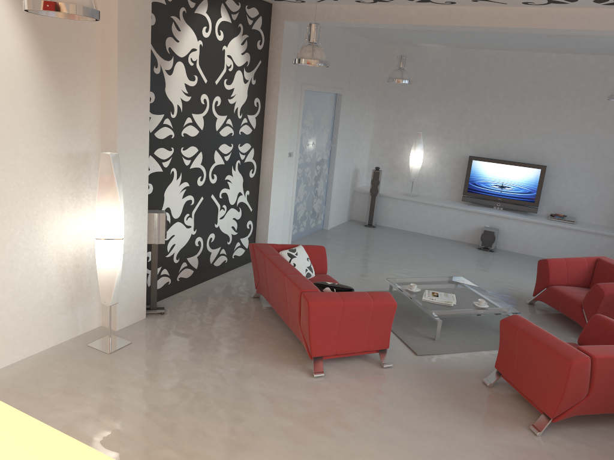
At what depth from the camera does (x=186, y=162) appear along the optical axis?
5970 millimetres

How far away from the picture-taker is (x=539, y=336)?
4.32 m

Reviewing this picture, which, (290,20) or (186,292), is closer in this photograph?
(186,292)

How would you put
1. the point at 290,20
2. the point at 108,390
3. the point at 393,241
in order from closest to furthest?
the point at 108,390 < the point at 290,20 < the point at 393,241

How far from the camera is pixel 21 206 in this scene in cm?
427

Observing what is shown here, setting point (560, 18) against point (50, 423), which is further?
point (560, 18)

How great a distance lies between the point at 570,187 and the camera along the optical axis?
9544mm

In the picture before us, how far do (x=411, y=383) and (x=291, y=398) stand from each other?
45.0 inches

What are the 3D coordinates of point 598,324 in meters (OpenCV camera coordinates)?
(2.67, 0.87, 4.88)

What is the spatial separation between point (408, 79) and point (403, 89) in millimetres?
2685

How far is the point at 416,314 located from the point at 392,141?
212 inches

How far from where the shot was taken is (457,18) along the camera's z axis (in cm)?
589

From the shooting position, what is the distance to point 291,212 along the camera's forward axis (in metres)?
8.46

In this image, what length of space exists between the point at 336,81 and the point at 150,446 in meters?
6.90

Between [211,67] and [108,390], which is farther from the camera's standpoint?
[211,67]

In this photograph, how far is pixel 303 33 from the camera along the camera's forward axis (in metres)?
7.72

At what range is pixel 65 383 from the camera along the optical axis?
4257 mm

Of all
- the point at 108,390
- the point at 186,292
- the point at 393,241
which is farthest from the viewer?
the point at 393,241

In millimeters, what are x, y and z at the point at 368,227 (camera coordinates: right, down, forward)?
(1199, -41, 10376)

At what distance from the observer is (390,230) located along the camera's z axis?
1035 cm

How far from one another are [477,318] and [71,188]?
4.66 metres

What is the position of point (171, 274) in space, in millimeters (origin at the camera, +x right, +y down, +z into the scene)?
(-1556, 514, 6120)

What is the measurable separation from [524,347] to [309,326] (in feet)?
5.95
